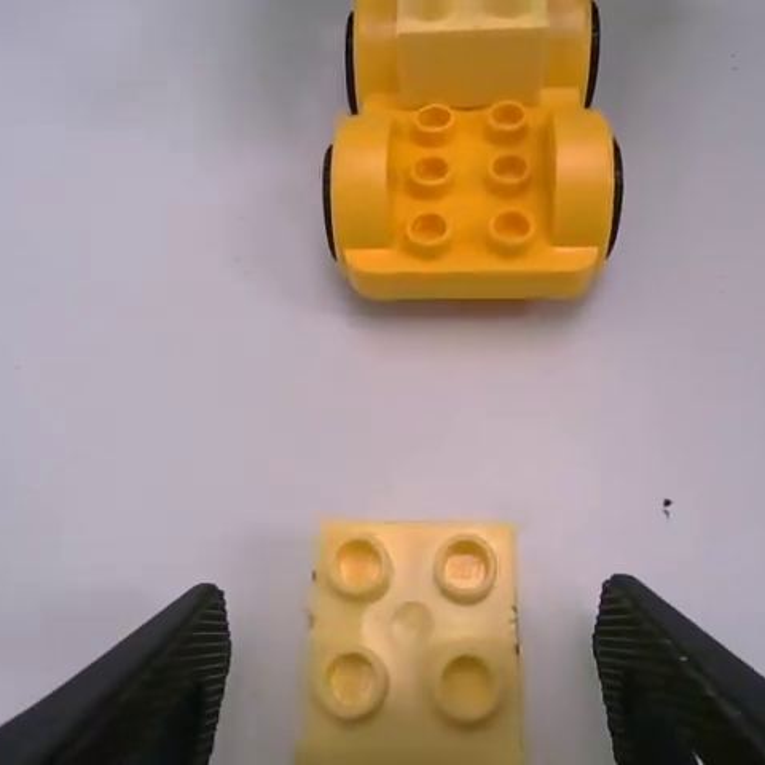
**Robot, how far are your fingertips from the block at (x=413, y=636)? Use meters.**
0.004 meters.

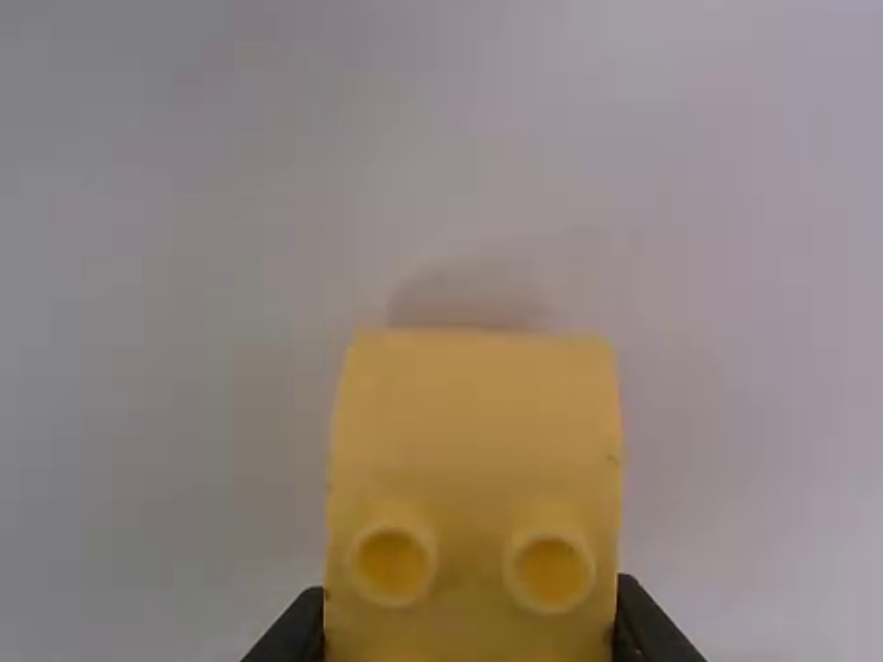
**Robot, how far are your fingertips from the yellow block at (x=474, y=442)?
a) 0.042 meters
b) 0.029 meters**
b

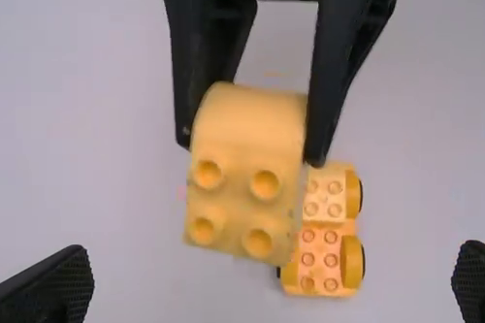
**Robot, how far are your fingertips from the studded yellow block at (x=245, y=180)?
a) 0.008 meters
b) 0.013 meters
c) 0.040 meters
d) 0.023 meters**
d

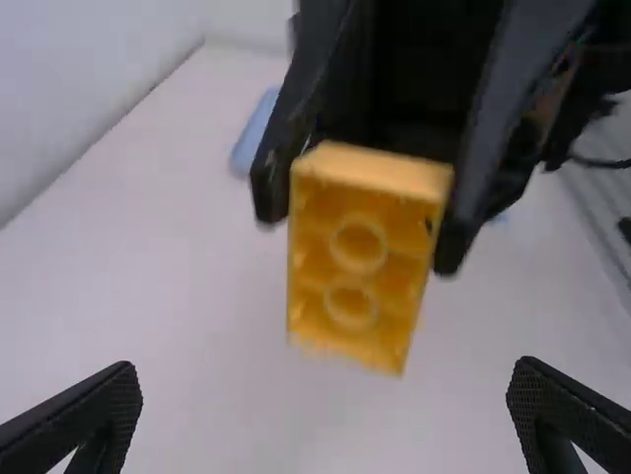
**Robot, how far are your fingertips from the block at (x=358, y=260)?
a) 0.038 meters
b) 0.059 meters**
a

